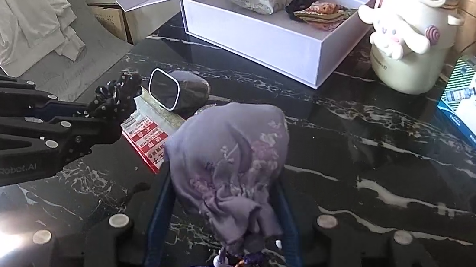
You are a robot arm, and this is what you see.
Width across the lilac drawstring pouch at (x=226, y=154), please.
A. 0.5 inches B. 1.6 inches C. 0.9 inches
B. 1.6 inches
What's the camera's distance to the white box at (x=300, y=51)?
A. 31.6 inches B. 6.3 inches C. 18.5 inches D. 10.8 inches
D. 10.8 inches
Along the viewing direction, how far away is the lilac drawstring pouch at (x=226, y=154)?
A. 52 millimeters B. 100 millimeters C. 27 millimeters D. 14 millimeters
B. 100 millimeters
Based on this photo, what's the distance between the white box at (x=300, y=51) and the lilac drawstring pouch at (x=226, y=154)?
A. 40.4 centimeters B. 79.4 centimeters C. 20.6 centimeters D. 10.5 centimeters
C. 20.6 centimeters
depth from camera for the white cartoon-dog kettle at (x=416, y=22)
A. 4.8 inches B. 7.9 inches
B. 7.9 inches
